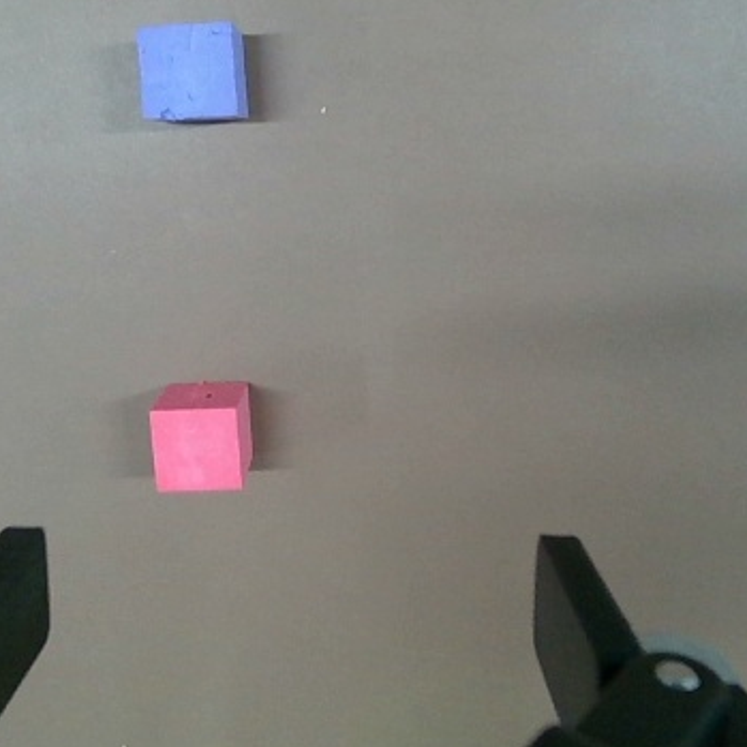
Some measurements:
After a quarter turn to the left, which edge would the pinkish-red cube located at (x=202, y=420) be closer to, the bottom or top?
A) top
B) bottom

B

Turning the photo 90 degrees so its left edge becomes the bottom, would the pinkish-red cube located at (x=202, y=420) be above or below the gripper?
A) below
B) above

A

